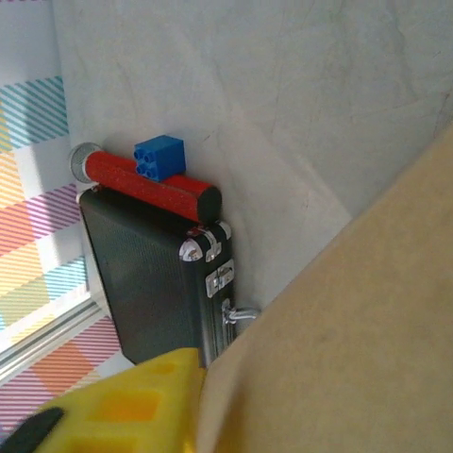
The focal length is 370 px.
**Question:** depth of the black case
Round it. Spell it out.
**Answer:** Thirty-seven centimetres.

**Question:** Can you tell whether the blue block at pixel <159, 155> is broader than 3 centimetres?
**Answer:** Yes.

